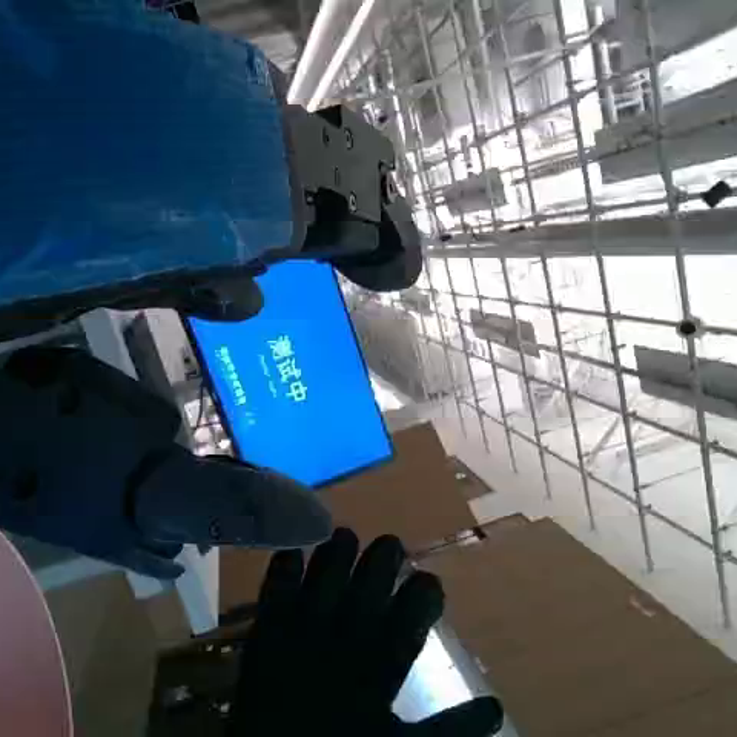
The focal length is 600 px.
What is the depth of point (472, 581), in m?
3.325
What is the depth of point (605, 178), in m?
3.272
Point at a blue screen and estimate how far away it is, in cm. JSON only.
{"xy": [284, 383], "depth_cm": 138.4}
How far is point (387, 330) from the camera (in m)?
6.116
